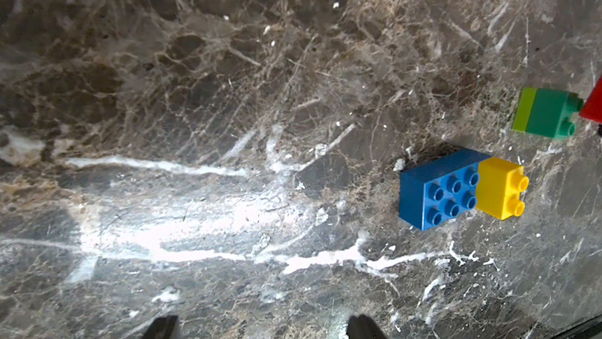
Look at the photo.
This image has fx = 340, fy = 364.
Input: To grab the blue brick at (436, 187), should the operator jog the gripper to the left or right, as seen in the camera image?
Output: Right.
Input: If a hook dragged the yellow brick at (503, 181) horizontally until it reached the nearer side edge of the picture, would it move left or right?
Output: Right.
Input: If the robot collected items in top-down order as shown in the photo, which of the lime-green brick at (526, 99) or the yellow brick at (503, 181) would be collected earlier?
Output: The lime-green brick.
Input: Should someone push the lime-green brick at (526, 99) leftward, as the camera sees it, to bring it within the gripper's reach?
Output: Yes.
